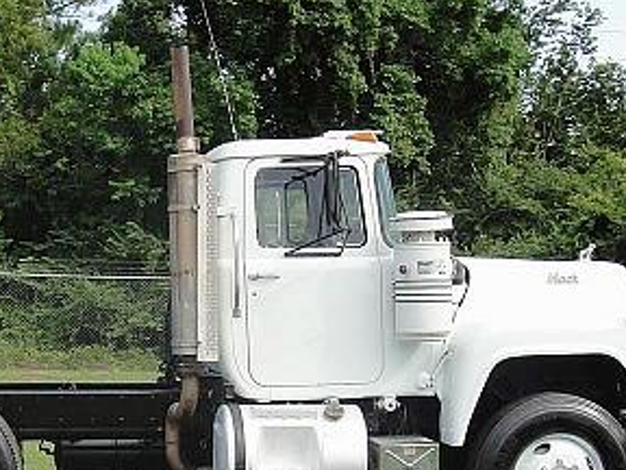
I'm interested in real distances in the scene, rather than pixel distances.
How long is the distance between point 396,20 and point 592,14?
1495 centimetres

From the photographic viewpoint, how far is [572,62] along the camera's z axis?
43.1 meters

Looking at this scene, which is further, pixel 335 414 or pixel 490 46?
pixel 490 46

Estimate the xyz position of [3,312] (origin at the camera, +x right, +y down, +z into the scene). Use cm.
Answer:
(-515, 127, 2448)

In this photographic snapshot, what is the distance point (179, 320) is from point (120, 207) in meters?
21.7

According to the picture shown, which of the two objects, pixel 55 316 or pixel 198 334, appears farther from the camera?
pixel 55 316

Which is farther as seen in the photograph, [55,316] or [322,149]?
[55,316]

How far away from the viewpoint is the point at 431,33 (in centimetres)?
3141

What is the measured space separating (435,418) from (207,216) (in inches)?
73.6

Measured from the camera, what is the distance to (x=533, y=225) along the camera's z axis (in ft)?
101

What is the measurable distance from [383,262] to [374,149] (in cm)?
70

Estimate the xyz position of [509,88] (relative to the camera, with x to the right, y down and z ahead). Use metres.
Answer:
(4.14, -3.09, 32.40)

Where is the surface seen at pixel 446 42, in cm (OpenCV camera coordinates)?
(274, -396, 3151)

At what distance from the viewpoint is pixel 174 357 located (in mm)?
9243

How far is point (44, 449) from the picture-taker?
30.7 ft

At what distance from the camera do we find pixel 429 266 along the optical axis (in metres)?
8.78

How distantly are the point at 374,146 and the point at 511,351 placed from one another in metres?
1.48

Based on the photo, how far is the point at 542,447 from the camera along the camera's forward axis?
889 centimetres

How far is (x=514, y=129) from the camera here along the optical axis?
36.8m

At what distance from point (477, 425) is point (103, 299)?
52.2ft

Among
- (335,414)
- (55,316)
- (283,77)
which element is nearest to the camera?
(335,414)

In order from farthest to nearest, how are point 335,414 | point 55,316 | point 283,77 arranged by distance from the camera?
point 283,77 → point 55,316 → point 335,414

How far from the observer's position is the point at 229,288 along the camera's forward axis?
895 centimetres
